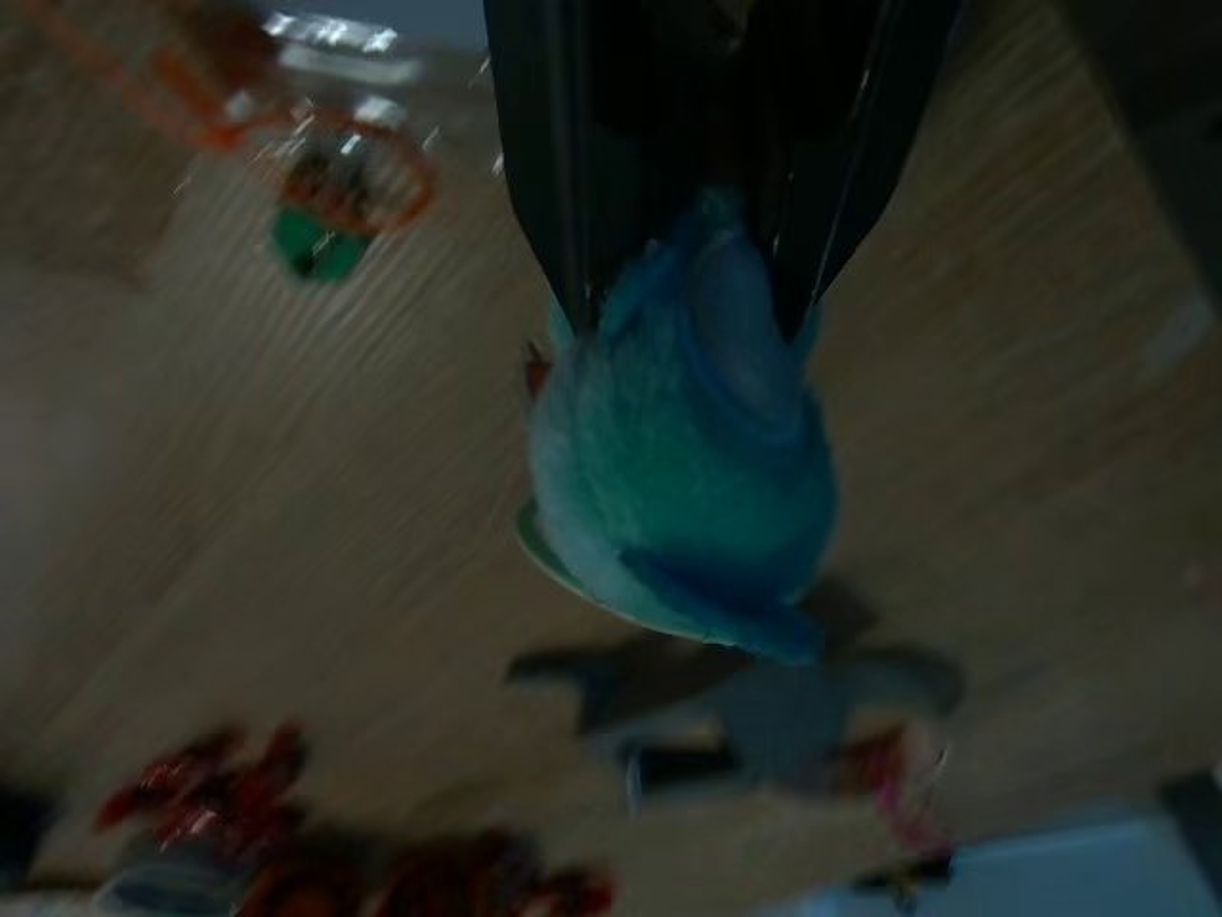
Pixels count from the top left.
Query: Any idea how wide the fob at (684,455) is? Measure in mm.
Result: 34 millimeters
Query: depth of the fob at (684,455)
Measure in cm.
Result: 7.0 centimeters
